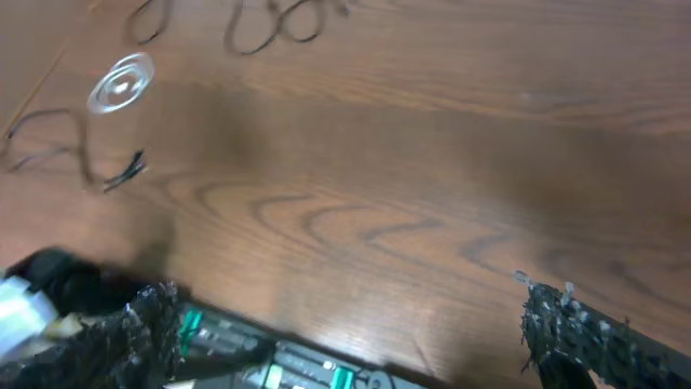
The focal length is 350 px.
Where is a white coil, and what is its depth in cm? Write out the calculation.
Pixel: (125, 81)
Opposite edges: (94, 112), (149, 57)
Apparent size = √((149 − 94)² + (112 − 57)²) = 78 px
True size ≈ 17.0 cm
Distance from the camera = focal length × true size / apparent size = 350 × 17.0 / 78 = 76.3 cm
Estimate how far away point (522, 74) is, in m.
0.54
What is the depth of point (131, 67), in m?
0.79
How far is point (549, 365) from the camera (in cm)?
7.9
